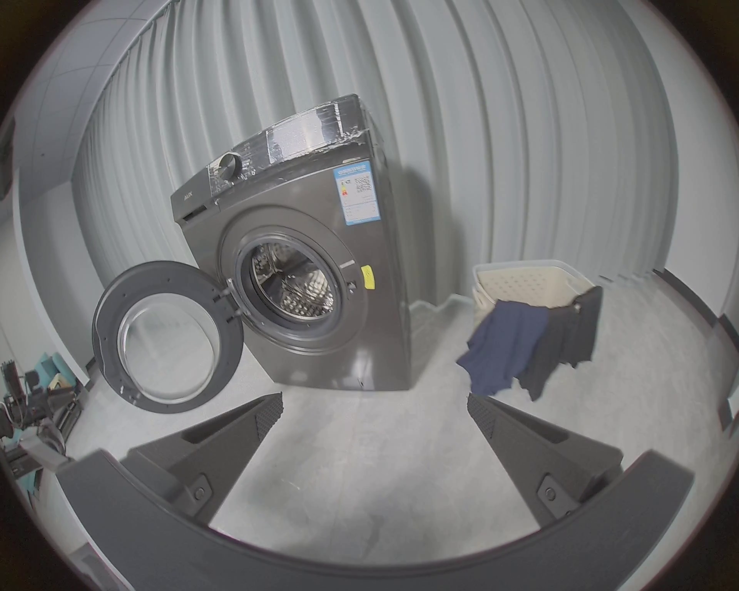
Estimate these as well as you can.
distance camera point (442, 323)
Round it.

96 centimeters

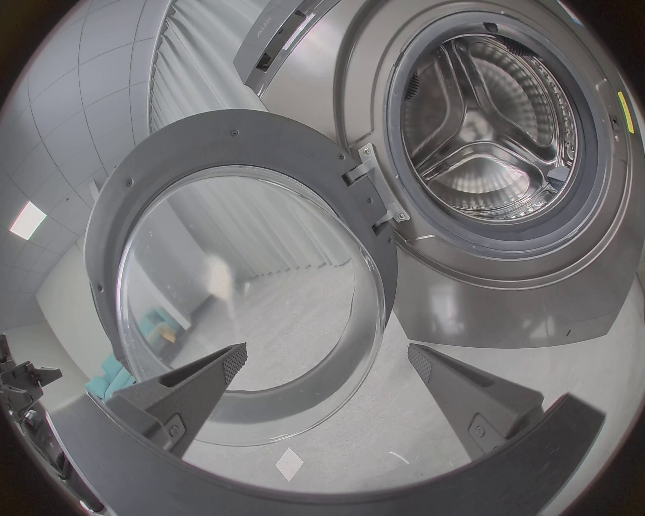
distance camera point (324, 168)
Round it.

20 centimeters

